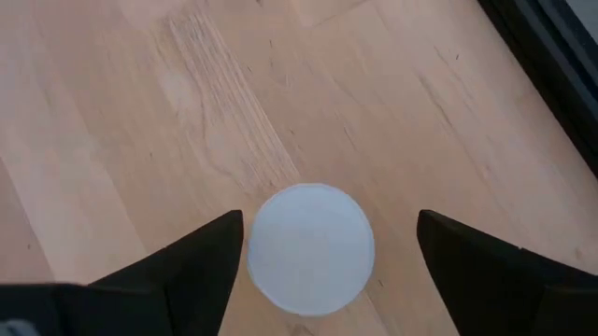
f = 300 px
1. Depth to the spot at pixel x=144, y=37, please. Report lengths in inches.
7.1 inches
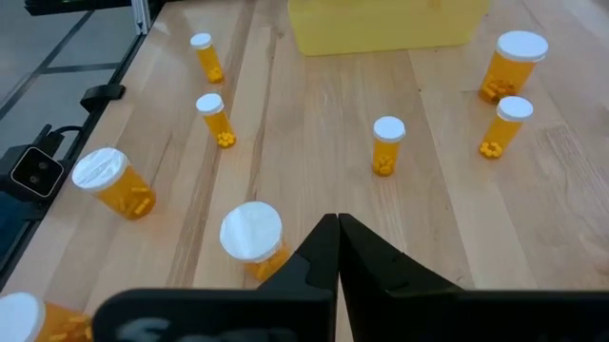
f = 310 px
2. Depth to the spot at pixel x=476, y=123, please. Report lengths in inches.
13.2 inches
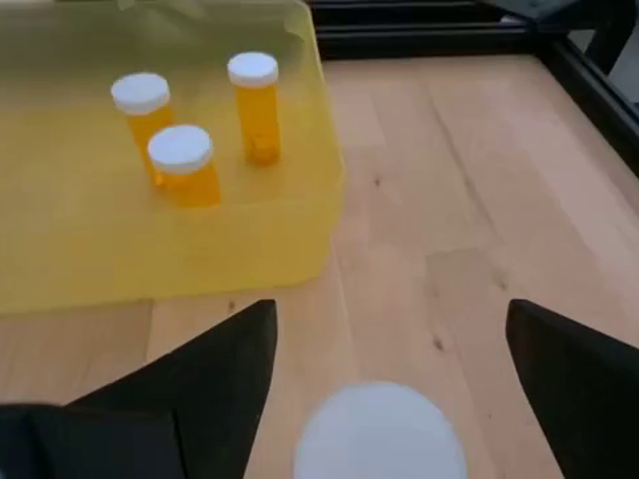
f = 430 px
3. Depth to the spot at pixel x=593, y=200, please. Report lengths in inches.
10.2 inches
